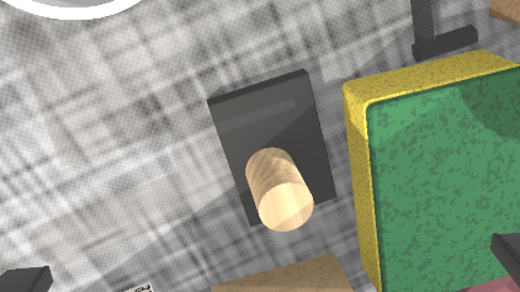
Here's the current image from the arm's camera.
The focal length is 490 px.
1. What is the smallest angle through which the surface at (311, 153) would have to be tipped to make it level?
0°
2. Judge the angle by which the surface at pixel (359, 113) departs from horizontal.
89°
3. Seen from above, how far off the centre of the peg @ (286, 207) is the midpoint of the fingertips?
40mm
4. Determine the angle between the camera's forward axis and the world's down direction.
26°
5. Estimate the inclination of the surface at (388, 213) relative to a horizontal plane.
0°
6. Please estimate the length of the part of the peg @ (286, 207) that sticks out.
34mm
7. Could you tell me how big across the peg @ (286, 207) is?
22mm
